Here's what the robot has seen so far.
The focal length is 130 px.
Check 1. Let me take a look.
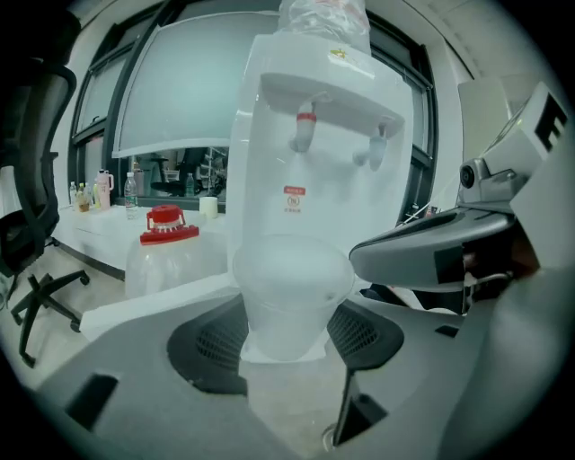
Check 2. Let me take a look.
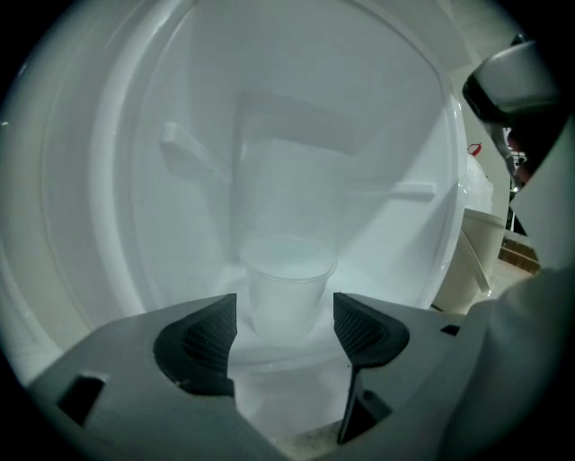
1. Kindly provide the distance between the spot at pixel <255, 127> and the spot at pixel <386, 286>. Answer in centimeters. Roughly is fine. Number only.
41
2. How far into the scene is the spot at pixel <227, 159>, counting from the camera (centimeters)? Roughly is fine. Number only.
16
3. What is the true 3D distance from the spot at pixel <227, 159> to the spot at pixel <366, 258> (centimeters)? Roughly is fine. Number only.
32
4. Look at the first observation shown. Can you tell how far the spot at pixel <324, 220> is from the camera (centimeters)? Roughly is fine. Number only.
23
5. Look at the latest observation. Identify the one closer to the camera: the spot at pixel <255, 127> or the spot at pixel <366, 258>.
spot at pixel <255, 127>
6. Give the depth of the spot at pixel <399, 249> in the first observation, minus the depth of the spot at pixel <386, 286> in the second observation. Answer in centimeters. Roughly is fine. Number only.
-20
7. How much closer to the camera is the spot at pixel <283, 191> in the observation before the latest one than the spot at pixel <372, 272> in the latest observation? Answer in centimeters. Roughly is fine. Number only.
6
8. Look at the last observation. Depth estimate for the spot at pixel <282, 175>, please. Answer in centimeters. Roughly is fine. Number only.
19
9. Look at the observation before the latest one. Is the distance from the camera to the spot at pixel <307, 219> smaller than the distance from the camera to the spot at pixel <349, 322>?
no
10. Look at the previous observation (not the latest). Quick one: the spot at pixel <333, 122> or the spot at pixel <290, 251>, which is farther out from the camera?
spot at pixel <333, 122>
